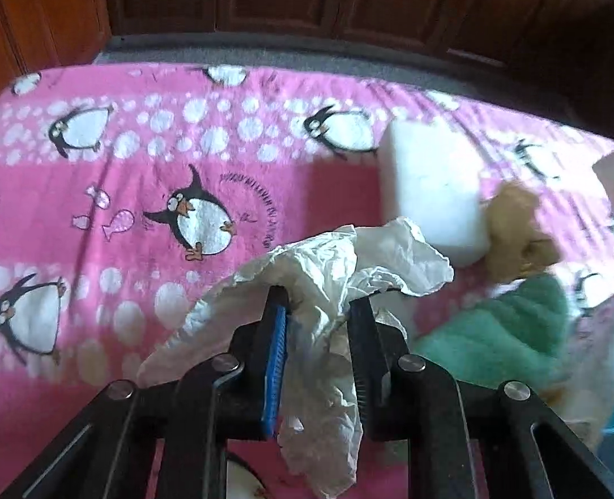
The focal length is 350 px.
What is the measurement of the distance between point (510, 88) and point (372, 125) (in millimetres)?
1425

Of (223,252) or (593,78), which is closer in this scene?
(223,252)

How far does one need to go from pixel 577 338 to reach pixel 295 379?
194 mm

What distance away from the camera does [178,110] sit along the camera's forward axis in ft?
0.73

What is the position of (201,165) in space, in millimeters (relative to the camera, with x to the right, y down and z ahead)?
(-66, -52, 207)

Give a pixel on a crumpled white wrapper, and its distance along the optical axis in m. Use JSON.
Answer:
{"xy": [321, 269], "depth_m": 0.112}

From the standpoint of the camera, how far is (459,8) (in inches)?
35.95

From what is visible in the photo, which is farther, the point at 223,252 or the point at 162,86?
the point at 162,86

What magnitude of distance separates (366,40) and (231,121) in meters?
1.09

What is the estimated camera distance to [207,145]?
0.21m

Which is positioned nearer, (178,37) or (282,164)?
(282,164)

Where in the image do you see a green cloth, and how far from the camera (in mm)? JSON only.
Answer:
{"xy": [497, 332], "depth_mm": 141}

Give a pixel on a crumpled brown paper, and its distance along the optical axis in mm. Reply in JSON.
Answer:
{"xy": [519, 230], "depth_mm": 176}

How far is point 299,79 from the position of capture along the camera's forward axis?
0.26 meters

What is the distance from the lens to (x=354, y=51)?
1.10 m

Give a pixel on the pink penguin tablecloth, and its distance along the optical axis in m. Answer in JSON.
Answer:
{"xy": [94, 196], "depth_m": 0.185}

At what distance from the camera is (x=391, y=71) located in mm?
1138

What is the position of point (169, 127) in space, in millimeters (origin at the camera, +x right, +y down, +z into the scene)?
(-95, -82, 216)

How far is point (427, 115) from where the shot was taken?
0.26 meters

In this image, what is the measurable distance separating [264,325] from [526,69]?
1.59m

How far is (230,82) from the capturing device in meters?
0.24
